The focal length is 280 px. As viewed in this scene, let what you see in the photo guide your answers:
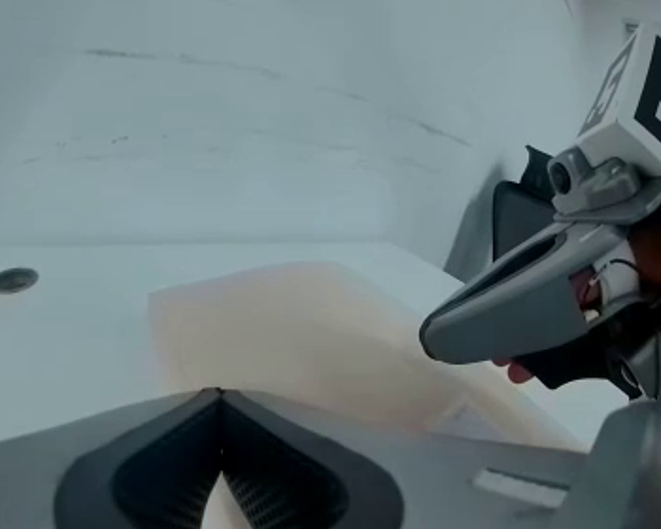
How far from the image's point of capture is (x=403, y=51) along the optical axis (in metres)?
0.596

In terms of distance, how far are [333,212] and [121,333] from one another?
20.08 inches

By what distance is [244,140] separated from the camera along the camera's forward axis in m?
0.459

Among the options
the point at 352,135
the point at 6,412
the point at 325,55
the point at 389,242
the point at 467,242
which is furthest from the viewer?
the point at 467,242

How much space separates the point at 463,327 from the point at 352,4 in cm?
63.1

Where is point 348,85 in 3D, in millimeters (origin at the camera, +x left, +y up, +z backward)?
(-57, 359, -545)

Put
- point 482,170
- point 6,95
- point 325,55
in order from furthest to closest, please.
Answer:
point 482,170 → point 325,55 → point 6,95

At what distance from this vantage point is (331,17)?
459 mm

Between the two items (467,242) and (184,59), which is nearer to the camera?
(184,59)

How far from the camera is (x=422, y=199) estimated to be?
0.845 metres

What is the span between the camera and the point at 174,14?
29.7 centimetres

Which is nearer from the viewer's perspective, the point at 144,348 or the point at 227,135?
the point at 144,348

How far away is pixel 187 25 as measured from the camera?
0.318 m

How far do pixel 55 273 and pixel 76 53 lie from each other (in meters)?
0.328

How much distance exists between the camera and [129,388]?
192mm

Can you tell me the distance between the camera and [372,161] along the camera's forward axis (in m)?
0.668

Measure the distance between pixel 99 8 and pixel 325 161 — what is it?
489 mm

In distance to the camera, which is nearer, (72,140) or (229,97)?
(72,140)

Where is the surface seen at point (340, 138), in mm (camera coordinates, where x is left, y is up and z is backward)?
(-32, 260, -586)

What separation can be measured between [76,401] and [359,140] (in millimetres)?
660

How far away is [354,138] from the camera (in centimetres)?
60.8

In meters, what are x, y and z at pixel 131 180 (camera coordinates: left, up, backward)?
(0.306, 0.137, -0.362)

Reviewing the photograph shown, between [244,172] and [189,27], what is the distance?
0.866 ft
